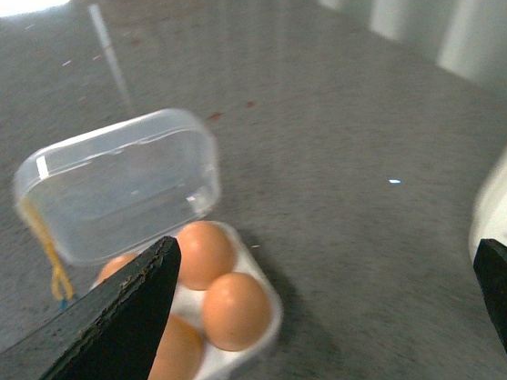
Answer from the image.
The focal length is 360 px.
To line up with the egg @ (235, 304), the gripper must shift left.
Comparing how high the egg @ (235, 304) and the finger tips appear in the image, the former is lower.
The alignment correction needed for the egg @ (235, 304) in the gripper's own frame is 0.039m to the left and 0.094m down.
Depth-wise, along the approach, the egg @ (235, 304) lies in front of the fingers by 0.058m.
